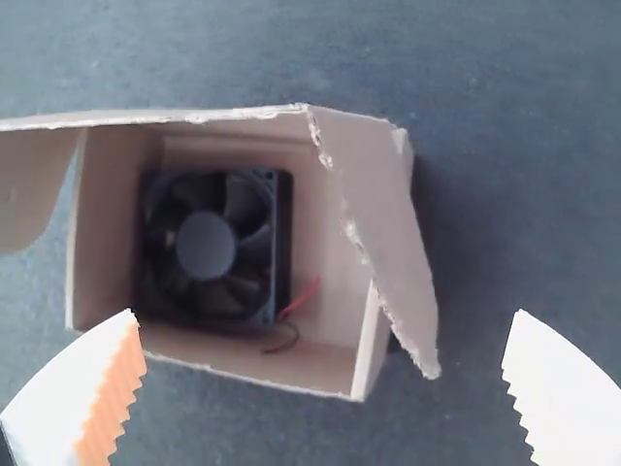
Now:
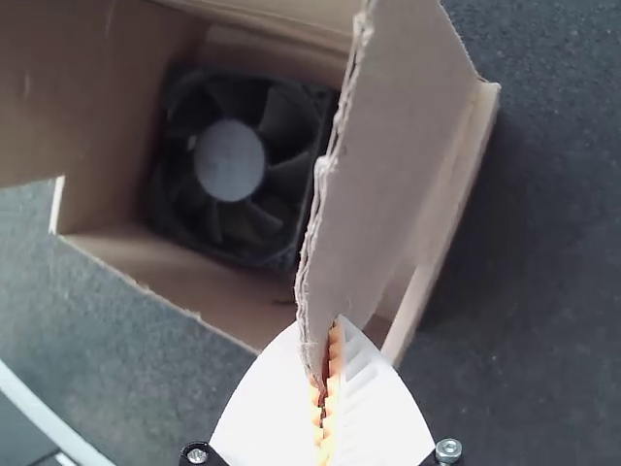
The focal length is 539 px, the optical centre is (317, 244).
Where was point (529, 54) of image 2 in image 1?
[441, 108]
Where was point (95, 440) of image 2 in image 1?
out of view
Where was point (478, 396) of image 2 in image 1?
[455, 402]
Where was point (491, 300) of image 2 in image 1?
[447, 319]
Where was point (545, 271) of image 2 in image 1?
[488, 285]
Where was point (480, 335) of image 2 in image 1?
[445, 350]
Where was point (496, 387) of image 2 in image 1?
[469, 391]
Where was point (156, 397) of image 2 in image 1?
out of view
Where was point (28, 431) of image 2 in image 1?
out of view
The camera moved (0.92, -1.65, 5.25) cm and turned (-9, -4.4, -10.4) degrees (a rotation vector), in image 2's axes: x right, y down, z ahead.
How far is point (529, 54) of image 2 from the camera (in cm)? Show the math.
In image 1: (441, 108)
Lens distortion: too large to triangulate
Estimated depth ≈ 23.6 cm
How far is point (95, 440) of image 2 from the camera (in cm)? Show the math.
In image 1: out of view, so can't triangulate
Estimated depth ≈ 37.3 cm
